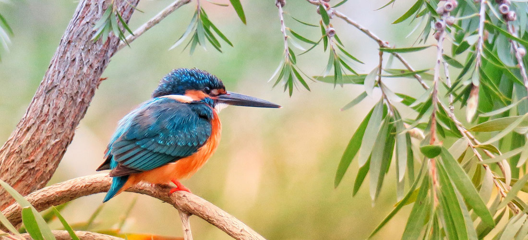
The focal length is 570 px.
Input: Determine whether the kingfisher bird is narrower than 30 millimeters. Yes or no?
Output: No.
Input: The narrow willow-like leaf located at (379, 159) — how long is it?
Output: Approx. 48 millimeters.
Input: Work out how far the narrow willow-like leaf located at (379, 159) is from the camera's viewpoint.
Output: Approx. 320 millimeters.
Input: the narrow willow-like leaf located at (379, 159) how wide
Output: Approx. 9 millimeters.
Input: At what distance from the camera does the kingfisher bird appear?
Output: Approx. 403 millimeters.
